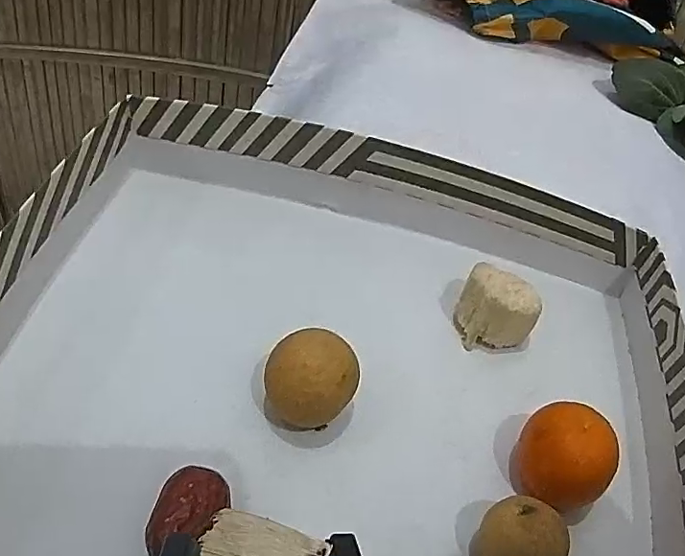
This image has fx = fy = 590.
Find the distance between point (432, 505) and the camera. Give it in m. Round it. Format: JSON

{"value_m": 0.16}

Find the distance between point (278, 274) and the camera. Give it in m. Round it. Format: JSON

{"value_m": 0.21}

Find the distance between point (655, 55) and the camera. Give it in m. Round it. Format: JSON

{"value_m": 0.49}

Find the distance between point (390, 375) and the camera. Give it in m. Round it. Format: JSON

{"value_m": 0.19}

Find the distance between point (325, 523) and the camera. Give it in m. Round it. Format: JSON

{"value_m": 0.15}

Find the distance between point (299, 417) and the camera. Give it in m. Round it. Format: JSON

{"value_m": 0.16}

